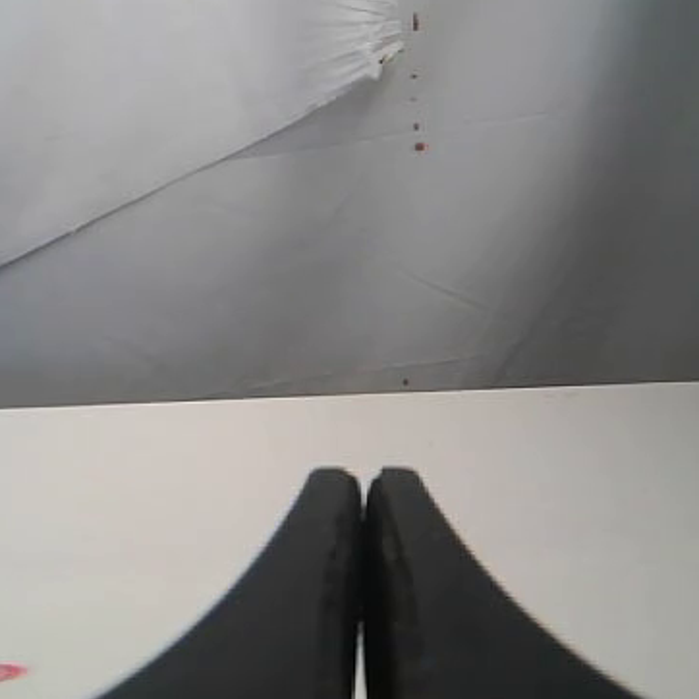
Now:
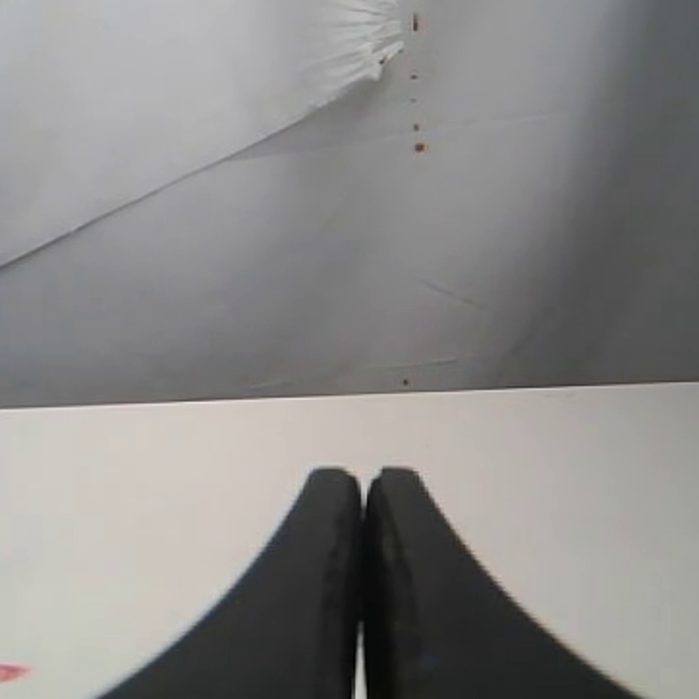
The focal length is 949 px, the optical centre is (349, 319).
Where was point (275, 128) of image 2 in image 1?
[275, 127]
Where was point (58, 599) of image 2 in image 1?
[58, 598]
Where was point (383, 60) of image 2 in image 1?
[382, 60]
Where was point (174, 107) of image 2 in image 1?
[174, 106]
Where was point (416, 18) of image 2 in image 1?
[416, 17]
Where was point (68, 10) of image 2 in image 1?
[68, 10]
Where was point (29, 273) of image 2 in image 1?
[30, 272]
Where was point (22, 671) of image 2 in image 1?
[22, 670]
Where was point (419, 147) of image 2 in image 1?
[419, 147]
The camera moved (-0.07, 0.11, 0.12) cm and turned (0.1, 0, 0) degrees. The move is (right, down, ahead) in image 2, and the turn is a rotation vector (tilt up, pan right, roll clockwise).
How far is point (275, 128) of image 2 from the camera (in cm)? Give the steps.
Match in image 1: (275, 127)
Lens distortion: small
Corrected for the turn = (275, 127) rotated by (-0.1, 0, 0) degrees = (275, 129)
Parallax in y = 129 - 128 = 1 px, too small to triangulate
Estimated depth: about 90.5 cm
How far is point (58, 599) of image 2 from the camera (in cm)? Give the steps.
Match in image 1: (58, 598)
Lens distortion: small
Corrected for the turn = (58, 598) rotated by (-0.1, 0, 0) degrees = (58, 600)
Parallax in y = 600 - 599 = 1 px, too small to triangulate
Estimated depth: about 49.3 cm
